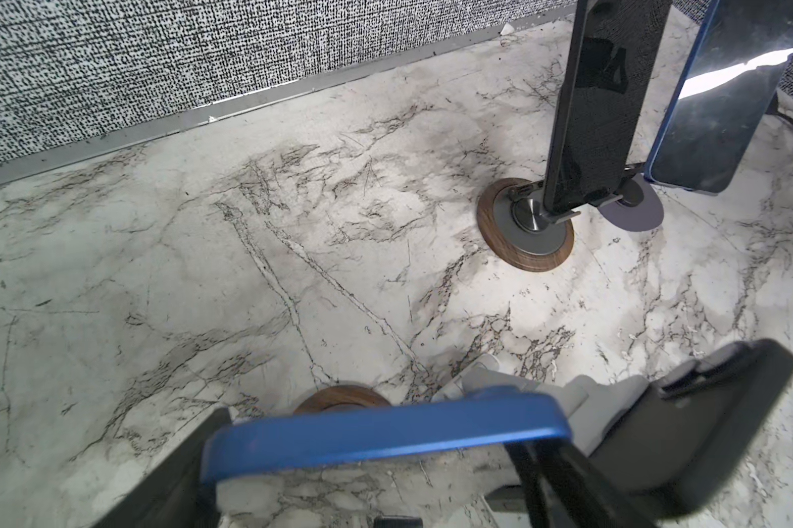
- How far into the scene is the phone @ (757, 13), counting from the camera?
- 0.255 metres from the camera.
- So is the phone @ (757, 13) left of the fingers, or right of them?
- From what I can see, right.
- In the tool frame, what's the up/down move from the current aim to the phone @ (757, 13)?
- Moving 0.112 metres up aligns it.
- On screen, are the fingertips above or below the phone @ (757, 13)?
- The fingertips appear below the phone @ (757, 13) in the shot.
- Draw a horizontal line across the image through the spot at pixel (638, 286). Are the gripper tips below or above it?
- In the image, the gripper tips are below the spot at pixel (638, 286).
